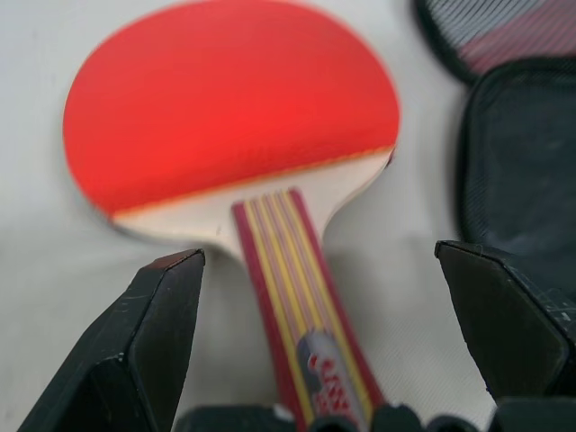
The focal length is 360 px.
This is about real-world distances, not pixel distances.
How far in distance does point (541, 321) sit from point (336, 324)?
5.0 centimetres

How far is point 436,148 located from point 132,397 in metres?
0.155

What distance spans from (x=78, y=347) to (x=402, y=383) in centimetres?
9.0

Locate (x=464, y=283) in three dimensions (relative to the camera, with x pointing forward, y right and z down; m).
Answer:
(0.090, 0.045, 0.016)

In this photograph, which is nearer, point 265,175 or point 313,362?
point 313,362

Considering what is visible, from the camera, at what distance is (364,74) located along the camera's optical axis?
0.158 meters

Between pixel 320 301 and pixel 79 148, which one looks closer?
pixel 320 301

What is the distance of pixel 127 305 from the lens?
2.65 inches

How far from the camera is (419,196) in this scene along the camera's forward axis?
0.151m

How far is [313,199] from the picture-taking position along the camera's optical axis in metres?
0.128

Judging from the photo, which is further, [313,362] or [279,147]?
[279,147]

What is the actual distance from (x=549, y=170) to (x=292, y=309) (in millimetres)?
126

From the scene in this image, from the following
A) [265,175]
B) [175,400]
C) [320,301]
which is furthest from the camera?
[265,175]

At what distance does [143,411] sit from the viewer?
0.203 ft

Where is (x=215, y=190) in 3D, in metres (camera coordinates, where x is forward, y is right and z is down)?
(0.130, -0.027, -0.011)

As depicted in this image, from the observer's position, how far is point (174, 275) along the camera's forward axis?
80mm

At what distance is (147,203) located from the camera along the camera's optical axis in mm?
127

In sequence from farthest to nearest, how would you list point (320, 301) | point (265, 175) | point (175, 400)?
point (265, 175), point (320, 301), point (175, 400)

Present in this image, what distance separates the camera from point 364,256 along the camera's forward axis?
135 millimetres

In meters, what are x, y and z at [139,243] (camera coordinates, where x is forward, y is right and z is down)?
(0.136, -0.057, 0.009)

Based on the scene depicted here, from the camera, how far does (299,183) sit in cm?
13.2

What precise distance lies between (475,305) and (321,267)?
43 mm
